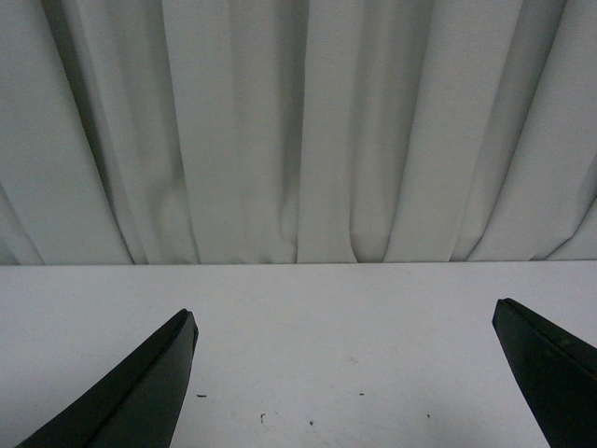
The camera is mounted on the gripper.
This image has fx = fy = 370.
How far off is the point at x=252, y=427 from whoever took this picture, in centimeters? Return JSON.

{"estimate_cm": 34.4}

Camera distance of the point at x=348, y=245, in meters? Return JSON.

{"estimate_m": 0.532}

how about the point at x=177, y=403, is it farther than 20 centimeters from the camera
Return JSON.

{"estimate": false}

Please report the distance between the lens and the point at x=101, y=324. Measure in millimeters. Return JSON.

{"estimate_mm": 458}

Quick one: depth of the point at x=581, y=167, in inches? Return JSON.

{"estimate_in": 17.5}

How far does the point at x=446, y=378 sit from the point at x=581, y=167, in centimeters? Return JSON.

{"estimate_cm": 30.2}

